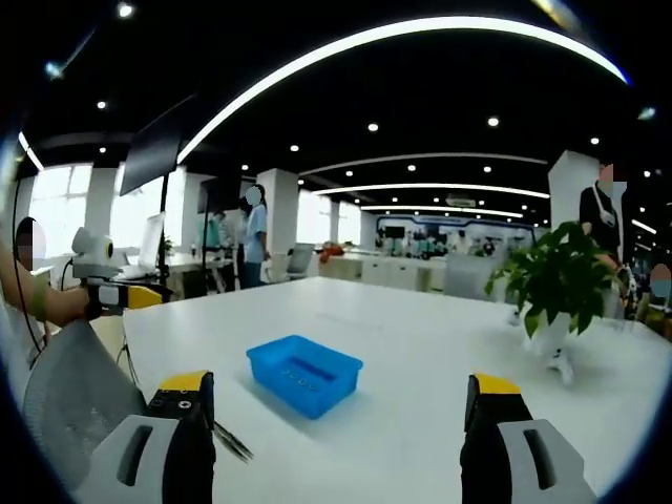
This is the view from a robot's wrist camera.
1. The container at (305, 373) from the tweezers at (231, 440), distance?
0.20 m
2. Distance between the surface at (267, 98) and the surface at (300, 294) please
2.60 m
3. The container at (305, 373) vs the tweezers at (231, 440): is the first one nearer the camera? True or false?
false
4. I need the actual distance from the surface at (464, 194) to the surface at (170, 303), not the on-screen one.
5.78 m
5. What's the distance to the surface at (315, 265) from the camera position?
3.46 m
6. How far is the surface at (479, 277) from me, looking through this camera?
1.53 m
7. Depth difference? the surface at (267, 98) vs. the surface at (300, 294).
1.08 m
